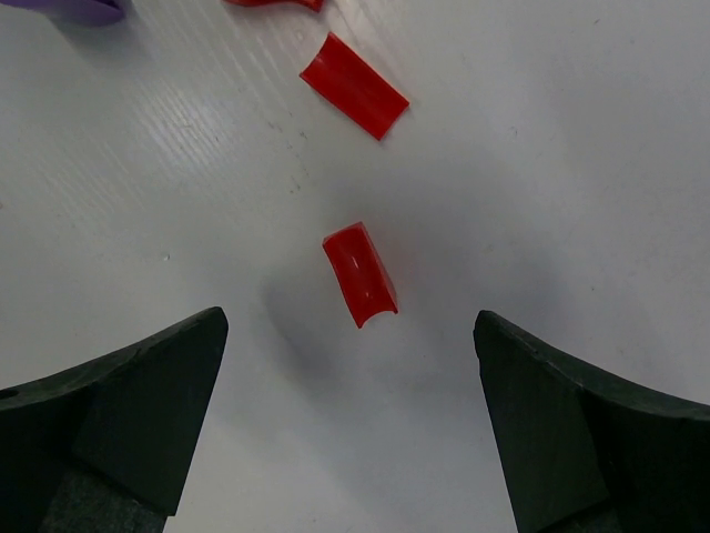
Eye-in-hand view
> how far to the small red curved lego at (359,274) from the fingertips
0.7 in.
